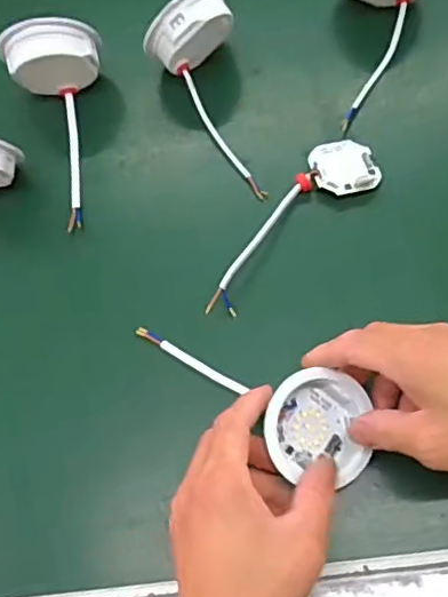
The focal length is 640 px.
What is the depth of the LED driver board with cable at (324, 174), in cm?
45.8
